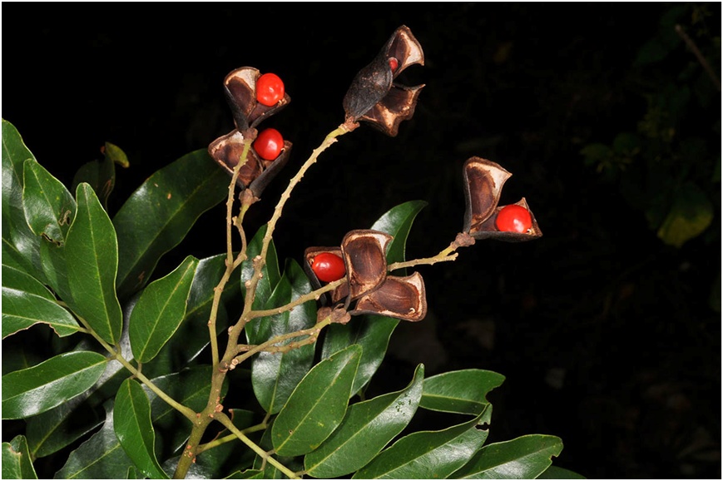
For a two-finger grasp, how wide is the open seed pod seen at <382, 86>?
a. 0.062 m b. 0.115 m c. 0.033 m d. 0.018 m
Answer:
d. 0.018 m
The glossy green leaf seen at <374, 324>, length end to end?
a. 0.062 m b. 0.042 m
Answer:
a. 0.062 m
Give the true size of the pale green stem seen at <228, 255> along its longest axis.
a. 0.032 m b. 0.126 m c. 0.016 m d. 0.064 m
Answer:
d. 0.064 m
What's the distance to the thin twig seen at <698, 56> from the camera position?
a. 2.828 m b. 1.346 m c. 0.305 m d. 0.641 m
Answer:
d. 0.641 m
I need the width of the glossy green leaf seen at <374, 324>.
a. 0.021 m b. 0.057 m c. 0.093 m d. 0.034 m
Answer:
a. 0.021 m
